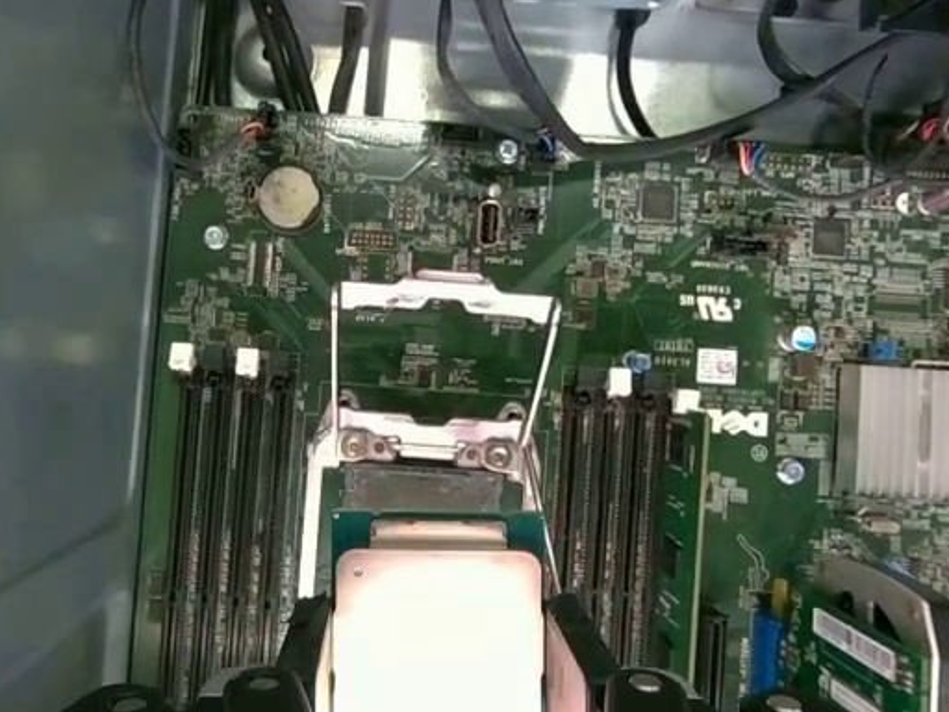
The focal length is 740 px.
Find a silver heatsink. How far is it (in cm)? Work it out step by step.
Location: (916, 432)
Endpoints: (912, 498), (919, 370)
Apparent size = √((919 − 912)² + (498 − 370)²) = 128 px
Physical size ≈ 4.1 cm
Depth = focal length × physical size ÷ apparent size = 740 × 4.1 ÷ 128 = 23.7 cm
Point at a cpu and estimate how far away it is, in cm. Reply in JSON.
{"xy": [436, 635], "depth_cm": 14.5}
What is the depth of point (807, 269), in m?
0.244
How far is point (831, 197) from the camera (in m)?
0.241
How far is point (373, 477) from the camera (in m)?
0.237
